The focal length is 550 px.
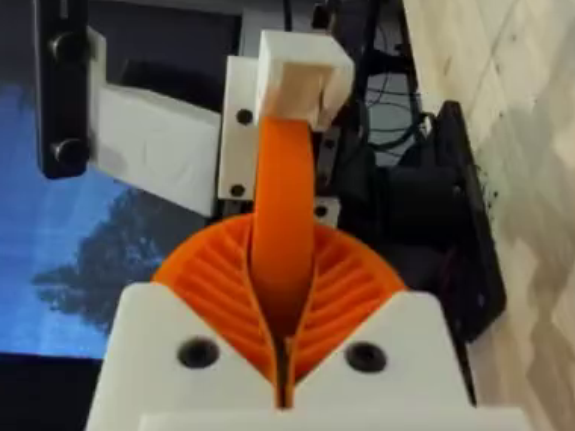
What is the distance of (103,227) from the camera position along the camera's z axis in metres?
2.300

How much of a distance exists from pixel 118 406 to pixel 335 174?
0.700 ft

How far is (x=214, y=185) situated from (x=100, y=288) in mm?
2028

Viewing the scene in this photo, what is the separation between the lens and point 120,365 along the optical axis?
137 mm

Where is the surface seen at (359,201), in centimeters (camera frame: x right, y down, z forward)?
(5.1, -1.0, 39.8)

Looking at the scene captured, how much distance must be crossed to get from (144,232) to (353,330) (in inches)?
88.67

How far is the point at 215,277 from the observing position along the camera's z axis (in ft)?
0.546

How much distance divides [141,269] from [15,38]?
140.3 cm

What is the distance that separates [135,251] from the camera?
2275 millimetres

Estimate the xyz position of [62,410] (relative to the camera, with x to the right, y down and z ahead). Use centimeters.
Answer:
(-68.1, 59.2, 166.7)

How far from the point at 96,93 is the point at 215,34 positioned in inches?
109.62

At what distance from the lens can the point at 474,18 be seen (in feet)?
1.594

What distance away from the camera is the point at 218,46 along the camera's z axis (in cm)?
290.4

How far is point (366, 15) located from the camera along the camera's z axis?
2.904 feet

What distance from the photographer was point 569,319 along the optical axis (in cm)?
31.4

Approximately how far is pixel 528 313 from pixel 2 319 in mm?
2141

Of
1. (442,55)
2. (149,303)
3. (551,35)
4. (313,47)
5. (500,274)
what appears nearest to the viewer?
(149,303)

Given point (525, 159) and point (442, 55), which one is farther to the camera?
point (442, 55)

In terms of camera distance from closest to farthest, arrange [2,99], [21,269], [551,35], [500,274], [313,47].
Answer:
[313,47] < [551,35] < [500,274] < [21,269] < [2,99]

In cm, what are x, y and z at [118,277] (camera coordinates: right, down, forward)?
(-68.0, 25.0, 221.3)

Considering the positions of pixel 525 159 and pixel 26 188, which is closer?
pixel 525 159

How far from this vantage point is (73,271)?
2.197 m

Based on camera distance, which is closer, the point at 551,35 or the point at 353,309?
the point at 353,309
